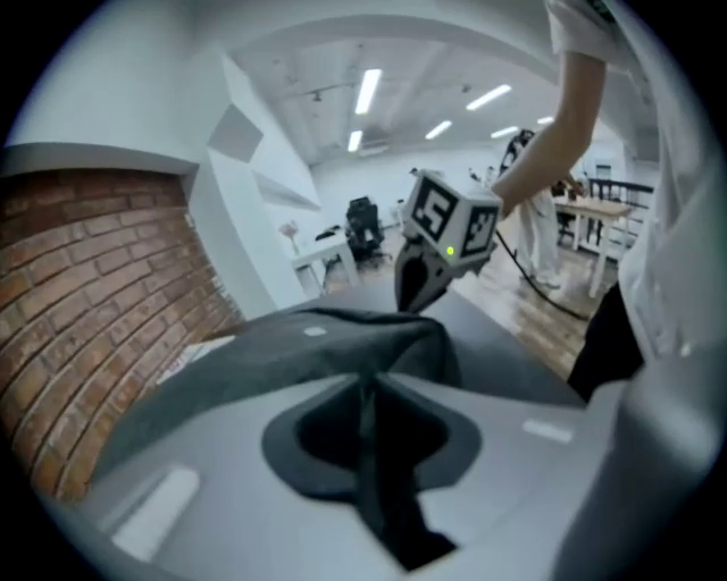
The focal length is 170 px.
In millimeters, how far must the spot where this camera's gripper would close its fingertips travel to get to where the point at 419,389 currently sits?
36

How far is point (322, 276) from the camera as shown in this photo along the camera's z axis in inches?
116.99

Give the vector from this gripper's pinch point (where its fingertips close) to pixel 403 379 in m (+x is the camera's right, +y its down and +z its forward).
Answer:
(0.016, 0.000, -0.015)

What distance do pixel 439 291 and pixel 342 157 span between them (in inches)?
218.55

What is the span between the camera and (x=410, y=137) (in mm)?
3924

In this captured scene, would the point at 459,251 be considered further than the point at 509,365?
No

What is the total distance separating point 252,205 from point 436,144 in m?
6.037

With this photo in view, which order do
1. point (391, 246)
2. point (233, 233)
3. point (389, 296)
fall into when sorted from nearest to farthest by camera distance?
point (389, 296) → point (233, 233) → point (391, 246)

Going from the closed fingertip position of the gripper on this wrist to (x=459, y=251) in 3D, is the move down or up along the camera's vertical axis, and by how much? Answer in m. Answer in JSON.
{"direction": "up", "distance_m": 0.090}

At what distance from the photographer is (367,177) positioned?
443.5 cm

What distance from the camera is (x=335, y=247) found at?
1.370 meters

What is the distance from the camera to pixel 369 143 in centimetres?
396.0

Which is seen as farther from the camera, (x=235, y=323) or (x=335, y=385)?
(x=235, y=323)

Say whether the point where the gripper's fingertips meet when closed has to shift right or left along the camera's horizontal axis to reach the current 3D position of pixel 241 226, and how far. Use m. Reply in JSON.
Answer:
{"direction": "left", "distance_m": 0.553}

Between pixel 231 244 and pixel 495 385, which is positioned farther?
pixel 231 244

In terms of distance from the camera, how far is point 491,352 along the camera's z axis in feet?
0.652

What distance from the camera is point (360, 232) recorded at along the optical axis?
261.6 cm

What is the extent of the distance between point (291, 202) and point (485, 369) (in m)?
2.842

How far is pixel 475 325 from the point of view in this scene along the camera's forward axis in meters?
0.253

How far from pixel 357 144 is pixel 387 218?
2.327 metres

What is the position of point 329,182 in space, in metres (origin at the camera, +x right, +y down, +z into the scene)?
(-1.000, -3.163, 4.382)

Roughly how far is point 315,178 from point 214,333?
5150 mm

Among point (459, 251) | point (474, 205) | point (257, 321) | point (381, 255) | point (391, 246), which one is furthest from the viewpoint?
point (391, 246)

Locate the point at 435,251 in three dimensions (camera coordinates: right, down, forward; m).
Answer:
(0.085, -0.048, 0.193)

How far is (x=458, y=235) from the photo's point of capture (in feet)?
0.441

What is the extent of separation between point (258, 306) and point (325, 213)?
4.619 meters

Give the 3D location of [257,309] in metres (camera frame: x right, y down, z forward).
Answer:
(-0.522, 0.087, 0.748)
